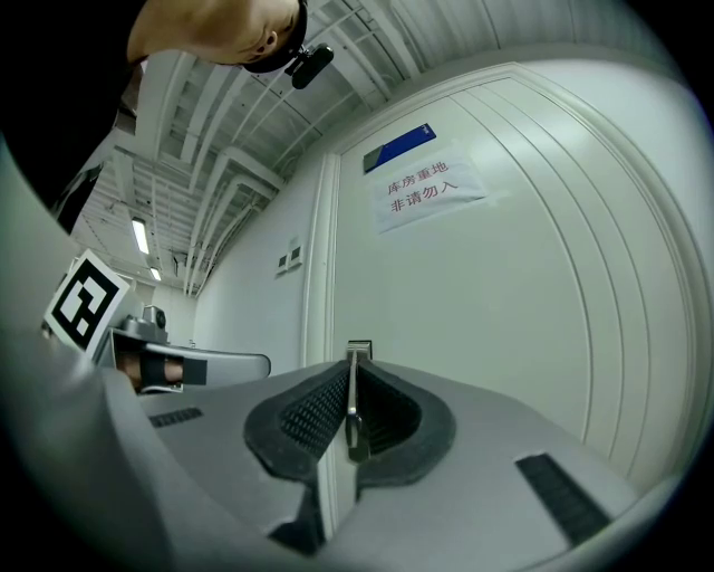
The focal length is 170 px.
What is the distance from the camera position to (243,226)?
174.5 cm

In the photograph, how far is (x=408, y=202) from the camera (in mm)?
425

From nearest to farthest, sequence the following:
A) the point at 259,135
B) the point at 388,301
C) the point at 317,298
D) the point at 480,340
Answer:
the point at 480,340 < the point at 388,301 < the point at 317,298 < the point at 259,135

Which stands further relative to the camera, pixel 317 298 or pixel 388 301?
pixel 317 298

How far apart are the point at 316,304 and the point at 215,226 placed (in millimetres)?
1883

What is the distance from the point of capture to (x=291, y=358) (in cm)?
54.6

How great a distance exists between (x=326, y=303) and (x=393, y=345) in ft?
0.80

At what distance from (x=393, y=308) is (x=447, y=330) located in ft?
0.42

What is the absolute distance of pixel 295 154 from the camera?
45.87 inches

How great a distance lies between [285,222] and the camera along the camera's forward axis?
912 millimetres

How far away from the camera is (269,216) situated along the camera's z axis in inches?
45.79

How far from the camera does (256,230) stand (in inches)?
50.88

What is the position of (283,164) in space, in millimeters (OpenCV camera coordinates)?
(-604, -953, 1171)

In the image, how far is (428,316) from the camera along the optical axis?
1.059ft

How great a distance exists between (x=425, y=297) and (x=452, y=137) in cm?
50.0

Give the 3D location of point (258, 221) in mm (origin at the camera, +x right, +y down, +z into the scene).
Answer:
(-882, -520, 1337)

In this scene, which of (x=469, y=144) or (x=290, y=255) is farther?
(x=290, y=255)

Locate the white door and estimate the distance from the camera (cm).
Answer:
(503,334), 23.0 cm
